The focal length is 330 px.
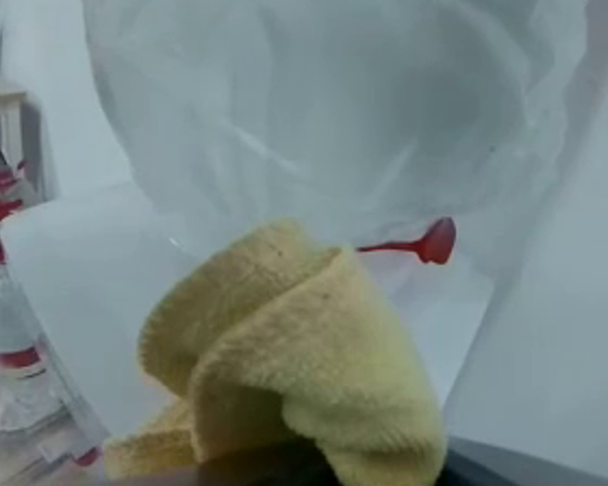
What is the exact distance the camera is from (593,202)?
8.01 inches

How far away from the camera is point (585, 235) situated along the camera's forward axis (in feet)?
0.698

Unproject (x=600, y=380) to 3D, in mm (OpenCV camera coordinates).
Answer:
(277, 131, 221)

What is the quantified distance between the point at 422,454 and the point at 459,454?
1.3cm

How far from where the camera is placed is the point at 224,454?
8.5 cm

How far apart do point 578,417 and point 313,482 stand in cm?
34.2

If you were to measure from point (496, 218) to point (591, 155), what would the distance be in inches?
3.77

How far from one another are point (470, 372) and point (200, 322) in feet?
1.013

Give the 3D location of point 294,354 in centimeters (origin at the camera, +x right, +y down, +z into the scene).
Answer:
(-0.3, 2.6, 7.6)

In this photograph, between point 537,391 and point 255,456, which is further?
point 537,391

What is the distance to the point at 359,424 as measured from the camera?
7.2 centimetres

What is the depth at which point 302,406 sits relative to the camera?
0.077 meters

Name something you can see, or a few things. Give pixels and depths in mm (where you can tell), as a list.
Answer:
- dispenser (120, 289)
- cloth (305, 356): 76 mm

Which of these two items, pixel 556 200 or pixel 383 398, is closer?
pixel 383 398

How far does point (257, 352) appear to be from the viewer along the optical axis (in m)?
0.078

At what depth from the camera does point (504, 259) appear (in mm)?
256

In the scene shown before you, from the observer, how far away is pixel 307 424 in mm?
78

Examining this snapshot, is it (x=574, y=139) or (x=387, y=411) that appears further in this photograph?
(x=574, y=139)
